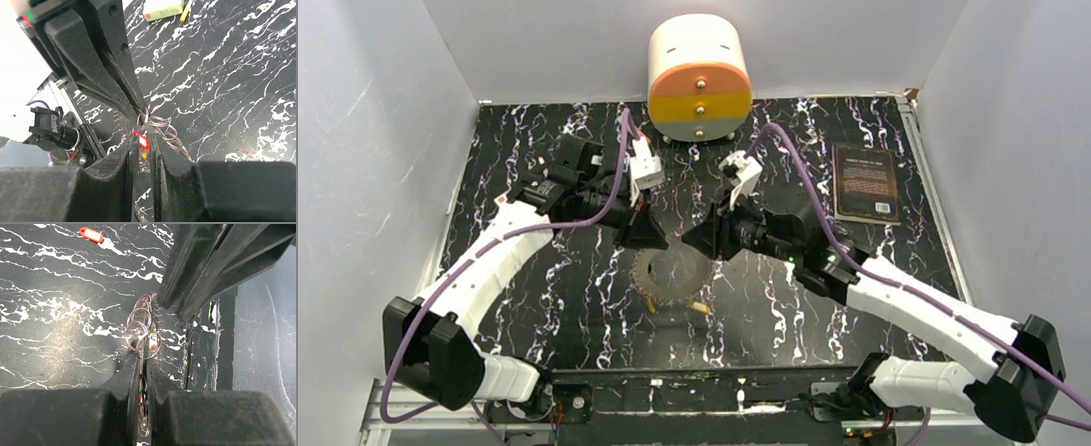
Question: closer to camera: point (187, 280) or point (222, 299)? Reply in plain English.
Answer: In the depth comparison of point (187, 280) and point (222, 299), the closer one is point (187, 280).

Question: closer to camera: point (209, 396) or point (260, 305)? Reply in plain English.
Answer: In the depth comparison of point (209, 396) and point (260, 305), the closer one is point (209, 396).

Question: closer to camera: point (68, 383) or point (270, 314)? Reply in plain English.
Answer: In the depth comparison of point (68, 383) and point (270, 314), the closer one is point (68, 383).

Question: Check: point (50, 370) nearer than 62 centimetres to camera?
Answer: Yes

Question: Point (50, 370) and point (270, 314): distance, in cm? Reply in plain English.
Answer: A straight line from point (50, 370) to point (270, 314) would be 58 centimetres long.

